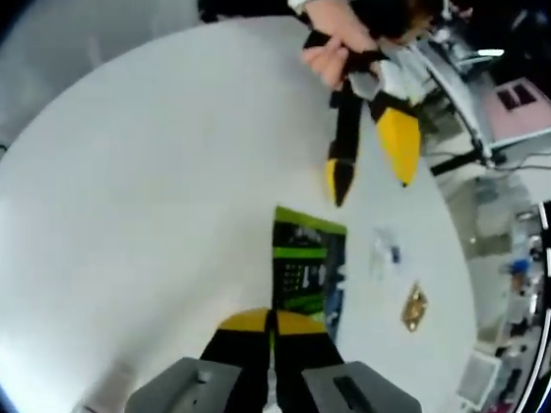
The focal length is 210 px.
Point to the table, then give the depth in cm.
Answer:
(142, 183), 15.3 cm

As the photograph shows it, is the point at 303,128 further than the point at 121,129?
Yes

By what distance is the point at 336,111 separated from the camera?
197mm

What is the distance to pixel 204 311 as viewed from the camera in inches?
5.86

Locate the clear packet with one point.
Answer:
[385,249]

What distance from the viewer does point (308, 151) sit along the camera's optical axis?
222 mm

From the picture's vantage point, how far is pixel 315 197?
0.211m

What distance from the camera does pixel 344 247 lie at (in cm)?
21.1

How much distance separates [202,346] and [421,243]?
33.1 cm

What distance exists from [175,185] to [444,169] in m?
0.679

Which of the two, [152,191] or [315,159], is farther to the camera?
[315,159]

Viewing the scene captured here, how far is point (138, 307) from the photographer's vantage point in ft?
0.422

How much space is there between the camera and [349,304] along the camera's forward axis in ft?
0.655

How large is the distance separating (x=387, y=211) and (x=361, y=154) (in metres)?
0.083

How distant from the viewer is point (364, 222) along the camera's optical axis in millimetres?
231

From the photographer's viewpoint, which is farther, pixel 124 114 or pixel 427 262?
pixel 427 262

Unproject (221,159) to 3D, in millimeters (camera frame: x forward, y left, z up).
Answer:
(184, 49, 43)

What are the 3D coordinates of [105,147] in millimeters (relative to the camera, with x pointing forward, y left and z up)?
(143, 160, 58)

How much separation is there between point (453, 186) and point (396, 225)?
6.706ft
